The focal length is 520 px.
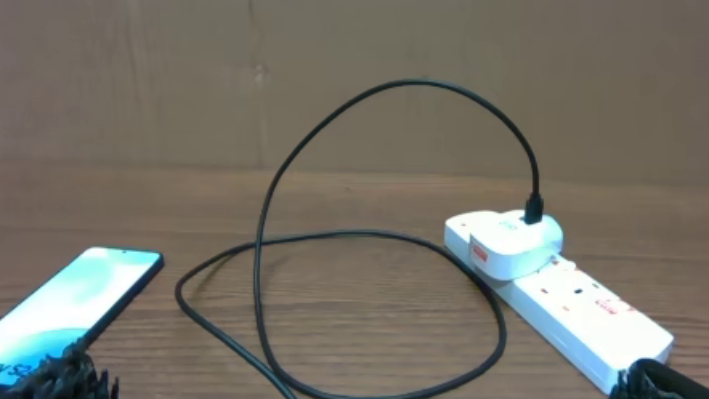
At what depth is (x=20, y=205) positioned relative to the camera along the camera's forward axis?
22.25 inches

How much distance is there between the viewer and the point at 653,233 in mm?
490

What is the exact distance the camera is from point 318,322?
38.5 centimetres

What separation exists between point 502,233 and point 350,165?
277 mm

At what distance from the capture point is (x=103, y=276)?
42.9 cm

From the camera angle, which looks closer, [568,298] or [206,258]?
[568,298]

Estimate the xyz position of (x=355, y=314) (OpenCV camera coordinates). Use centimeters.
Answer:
(0.1, 8.6, 39.1)

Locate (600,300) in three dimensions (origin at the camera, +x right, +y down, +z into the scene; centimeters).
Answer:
(17.3, 7.1, 35.9)

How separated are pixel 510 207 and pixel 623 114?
17.0 centimetres

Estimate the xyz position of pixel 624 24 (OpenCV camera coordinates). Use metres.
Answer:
(0.281, -0.182, 0.526)

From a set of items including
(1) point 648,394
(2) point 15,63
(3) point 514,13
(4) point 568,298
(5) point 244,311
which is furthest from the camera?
(2) point 15,63

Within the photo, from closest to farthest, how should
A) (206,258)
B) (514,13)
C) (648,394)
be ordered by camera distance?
(648,394)
(206,258)
(514,13)

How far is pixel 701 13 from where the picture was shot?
0.512 metres

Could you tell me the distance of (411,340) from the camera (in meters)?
0.366

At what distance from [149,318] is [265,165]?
28.6 centimetres

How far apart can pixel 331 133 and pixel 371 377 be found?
0.342m

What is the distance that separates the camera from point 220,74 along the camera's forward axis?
1.978 feet

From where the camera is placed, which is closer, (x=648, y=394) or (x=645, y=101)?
(x=648, y=394)

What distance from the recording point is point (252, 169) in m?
0.646

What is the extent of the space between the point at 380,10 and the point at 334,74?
3.41 inches

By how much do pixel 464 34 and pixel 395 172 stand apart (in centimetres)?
17.6

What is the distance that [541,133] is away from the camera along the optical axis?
58.5 cm
